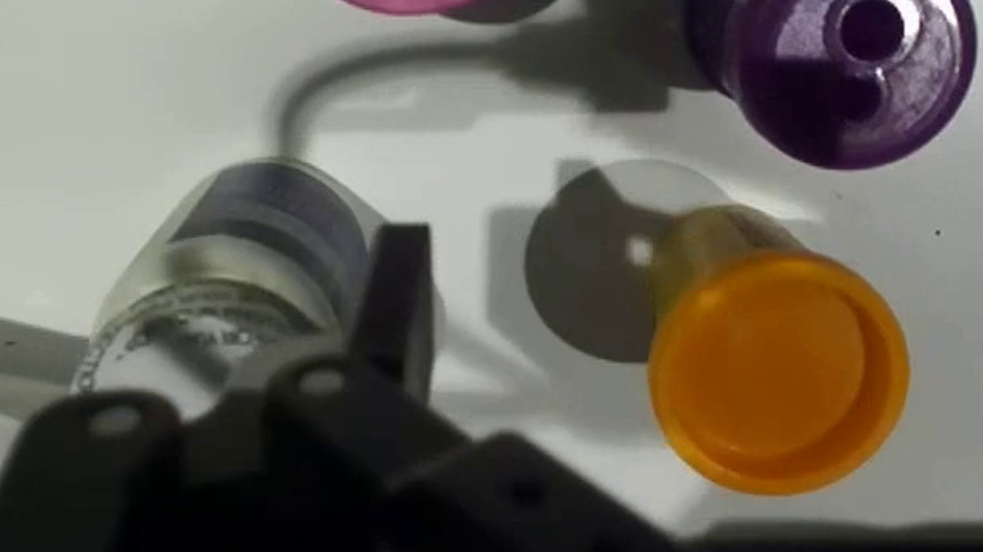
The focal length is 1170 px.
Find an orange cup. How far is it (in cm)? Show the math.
Position in the image: (779, 372)
Endpoints: (696, 473), (823, 257)
Size in the image = sqrt((823 - 696)**2 + (473 - 257)**2) = 251 px
True size ~ 5.1 cm
Distance = focal length * true size / size in the image = 1170 * 5.1 / 251 = 23.8 cm
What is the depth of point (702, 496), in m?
0.302
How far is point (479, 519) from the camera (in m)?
0.088
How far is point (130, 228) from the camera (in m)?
0.278
